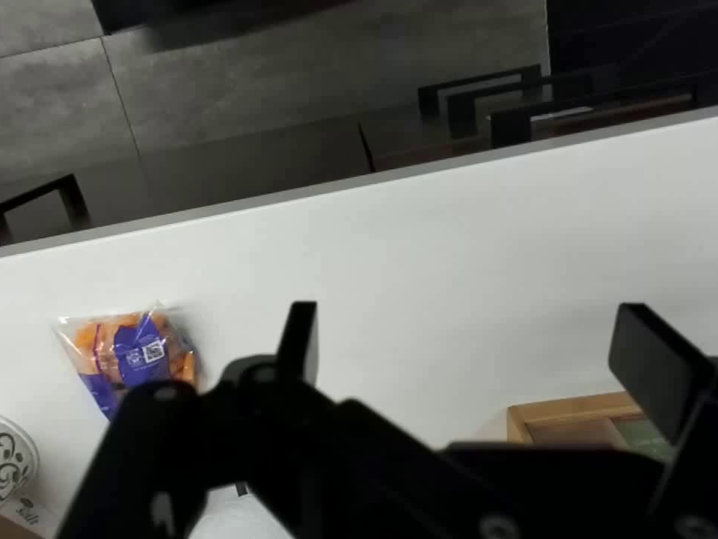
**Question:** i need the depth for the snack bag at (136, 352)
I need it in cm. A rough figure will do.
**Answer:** 40

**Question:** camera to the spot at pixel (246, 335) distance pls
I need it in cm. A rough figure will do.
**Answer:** 43

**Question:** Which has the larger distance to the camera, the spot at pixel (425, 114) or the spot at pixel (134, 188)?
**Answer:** spot at pixel (425, 114)

